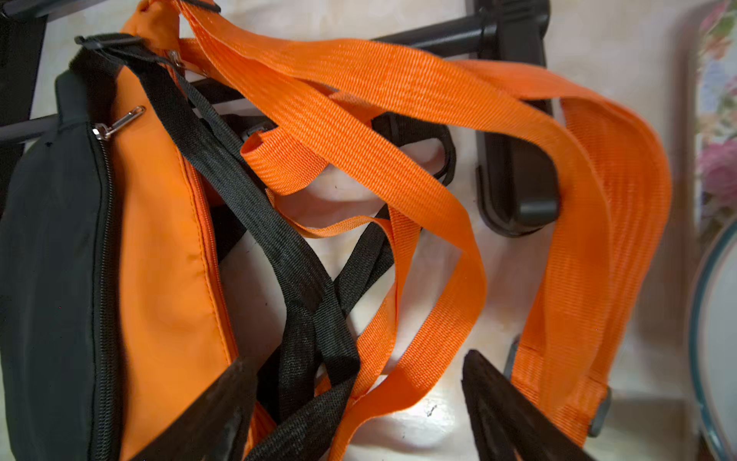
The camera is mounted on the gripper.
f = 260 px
Prompt: What's the distance from my viewpoint to the orange strap at pixel (487,85)?
Response: It's 11.0 centimeters away.

Prompt: For the gripper to line up with the orange strap at pixel (487,85), what vertical move in the gripper's frame is needed?
Response: Around 8.7 centimeters up, I think.

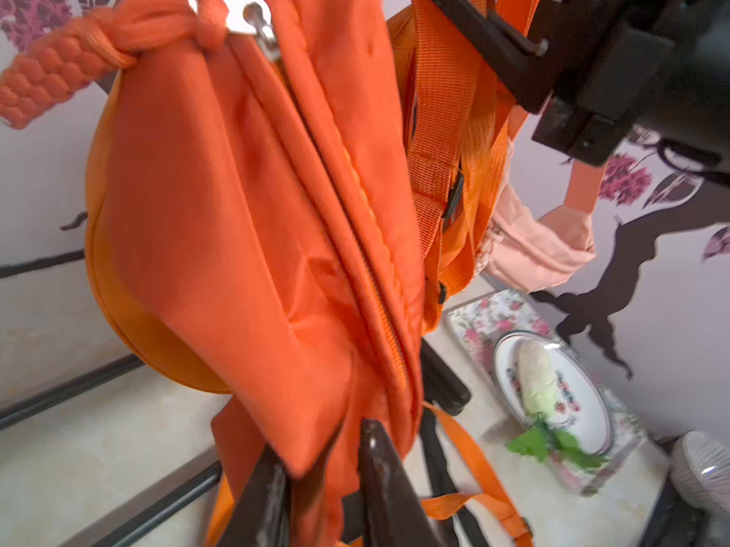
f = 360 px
Prompt: What's the distance from my viewpoint to the pinched strap at pixel (89,49)?
Response: It's 8.2 centimeters away.

Prompt: For the gripper to line up with the pinched strap at pixel (89,49), what vertical move in the gripper's frame is needed?
Response: Around 8.8 centimeters up, I think.

